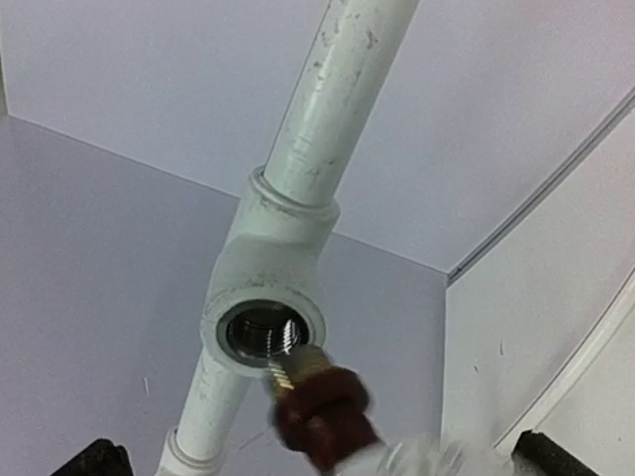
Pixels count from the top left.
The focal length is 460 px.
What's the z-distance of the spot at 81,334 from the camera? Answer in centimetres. 60.5 centimetres.
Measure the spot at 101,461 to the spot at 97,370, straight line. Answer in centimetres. 58.3 centimetres.
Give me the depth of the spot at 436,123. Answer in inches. 25.3 inches.
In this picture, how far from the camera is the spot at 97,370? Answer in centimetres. 58.6 centimetres.
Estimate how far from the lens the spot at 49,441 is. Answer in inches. 19.9 inches.
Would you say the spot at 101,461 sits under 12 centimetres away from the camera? Yes.
